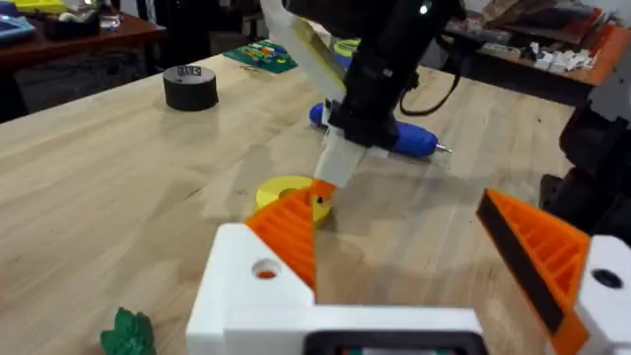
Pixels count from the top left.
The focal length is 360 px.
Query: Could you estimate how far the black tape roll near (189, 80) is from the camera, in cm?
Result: 59.2 cm
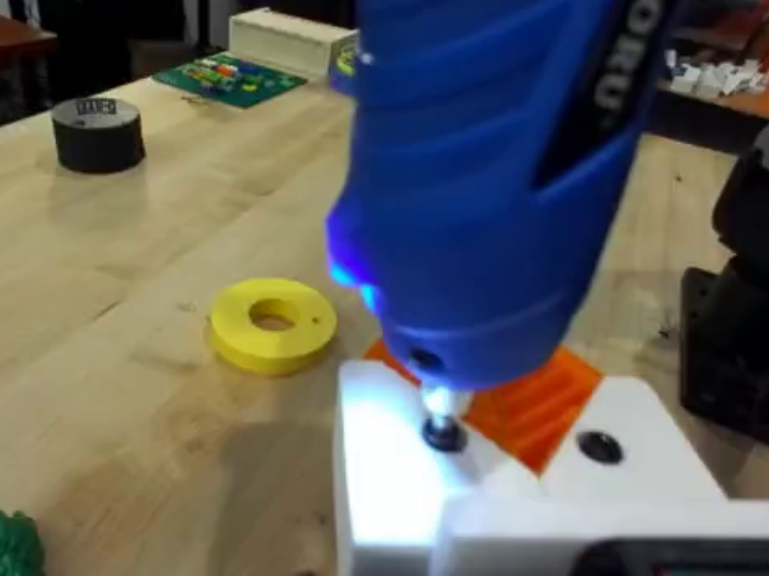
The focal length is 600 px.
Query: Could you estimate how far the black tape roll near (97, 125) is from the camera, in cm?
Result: 58.3 cm
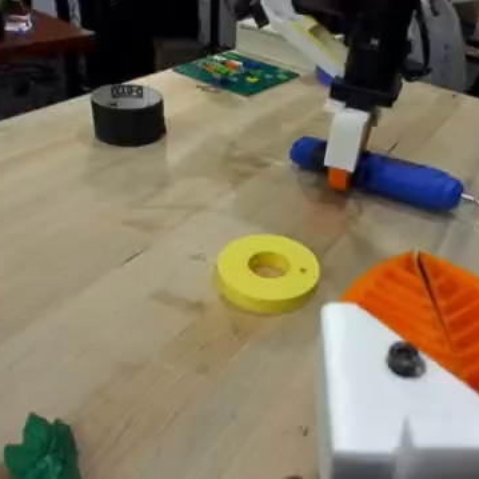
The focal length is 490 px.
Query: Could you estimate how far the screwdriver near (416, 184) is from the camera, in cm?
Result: 54.1 cm
